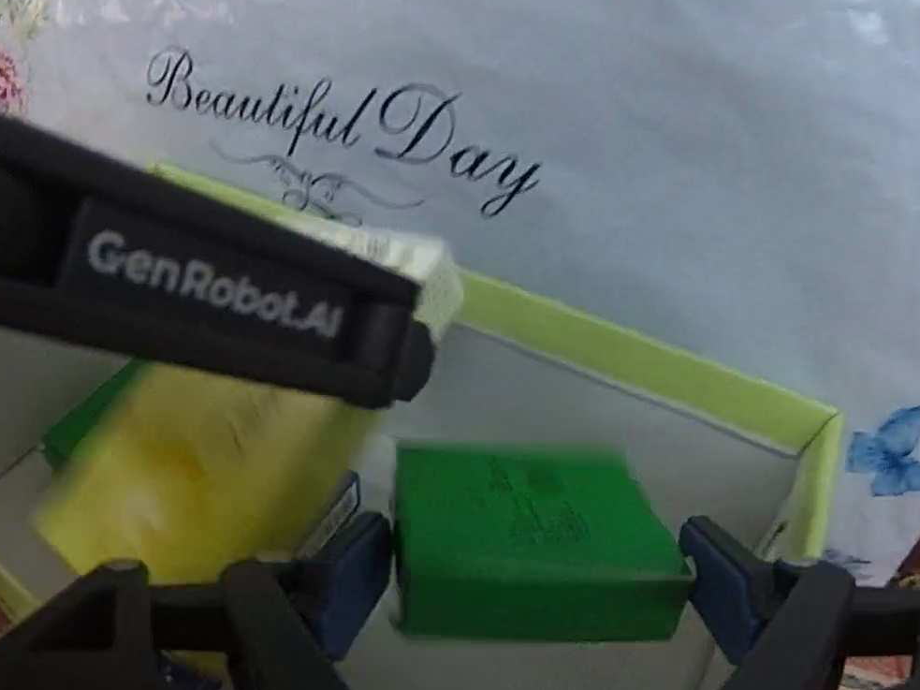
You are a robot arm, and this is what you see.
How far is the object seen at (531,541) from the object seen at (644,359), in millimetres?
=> Approximately 97 mm
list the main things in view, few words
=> Green box, yellow packet, open lime-rimmed box, black gripper, printed tablecloth
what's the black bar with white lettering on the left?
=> It's a black arm, likely part of the gripper rig, labelled GenRobot.AI.
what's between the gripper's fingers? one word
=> box
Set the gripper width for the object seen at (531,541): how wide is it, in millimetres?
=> Approximately 51 mm
